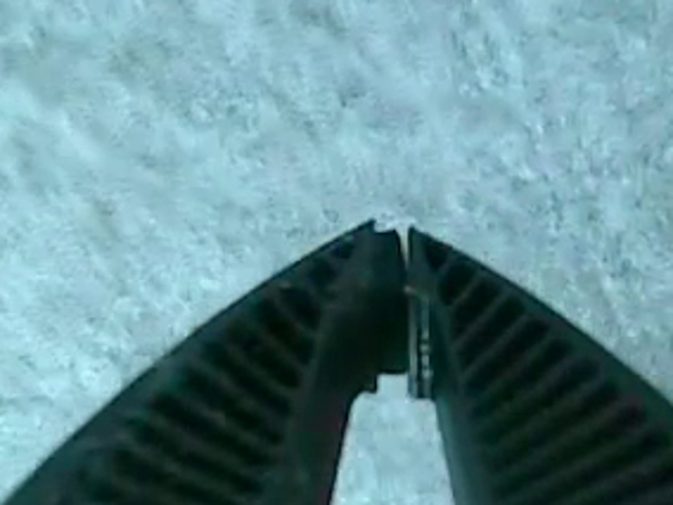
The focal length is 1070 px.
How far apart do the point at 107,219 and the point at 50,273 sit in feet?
0.068

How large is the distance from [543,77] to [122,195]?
0.094 meters

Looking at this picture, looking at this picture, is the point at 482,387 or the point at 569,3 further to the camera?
the point at 569,3

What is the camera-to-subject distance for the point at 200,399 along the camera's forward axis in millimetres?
106

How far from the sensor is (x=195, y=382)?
4.24 inches

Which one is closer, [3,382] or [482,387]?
[482,387]

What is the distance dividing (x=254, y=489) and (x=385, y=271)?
0.125 feet

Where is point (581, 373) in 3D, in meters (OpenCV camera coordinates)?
(0.024, 0.012, 0.106)

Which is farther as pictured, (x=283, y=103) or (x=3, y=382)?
(x=3, y=382)

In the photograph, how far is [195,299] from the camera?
25.1 centimetres

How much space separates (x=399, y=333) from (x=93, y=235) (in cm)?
13.1

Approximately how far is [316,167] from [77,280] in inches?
2.49

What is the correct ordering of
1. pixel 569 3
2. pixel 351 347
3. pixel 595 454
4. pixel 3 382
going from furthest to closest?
1. pixel 3 382
2. pixel 569 3
3. pixel 351 347
4. pixel 595 454

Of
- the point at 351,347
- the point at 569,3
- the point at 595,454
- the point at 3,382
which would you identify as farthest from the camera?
the point at 3,382

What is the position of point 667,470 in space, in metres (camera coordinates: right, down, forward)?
(0.028, 0.019, 0.093)

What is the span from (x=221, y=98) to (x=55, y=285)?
0.206ft

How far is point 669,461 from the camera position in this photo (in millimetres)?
93

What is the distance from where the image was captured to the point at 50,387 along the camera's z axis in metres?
0.271

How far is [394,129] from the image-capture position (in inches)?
8.68

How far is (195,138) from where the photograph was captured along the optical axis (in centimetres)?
22.9

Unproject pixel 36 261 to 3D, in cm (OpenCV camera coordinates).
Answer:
(-6.6, 0.1, 25.3)

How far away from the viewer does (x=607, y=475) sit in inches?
3.67

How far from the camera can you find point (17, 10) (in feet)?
0.724
